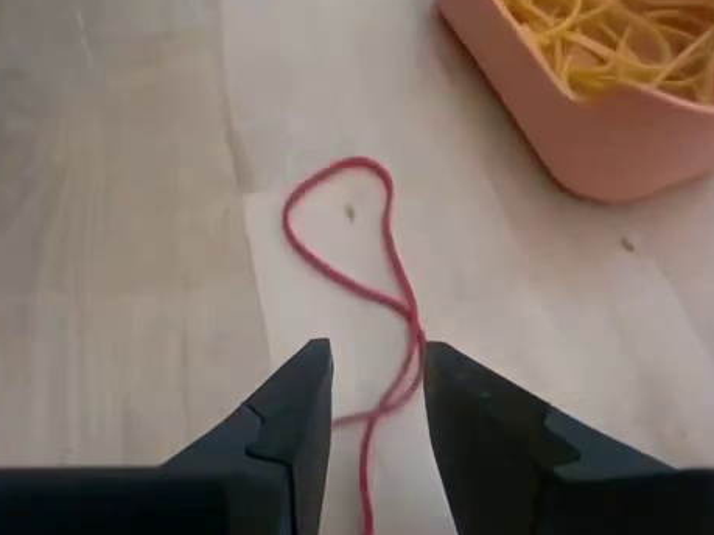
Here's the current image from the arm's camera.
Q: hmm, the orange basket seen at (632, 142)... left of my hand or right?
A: right
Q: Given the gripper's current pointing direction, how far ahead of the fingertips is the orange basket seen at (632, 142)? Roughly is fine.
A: around 65 mm
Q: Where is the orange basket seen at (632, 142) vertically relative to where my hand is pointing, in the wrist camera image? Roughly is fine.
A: up by 40 mm
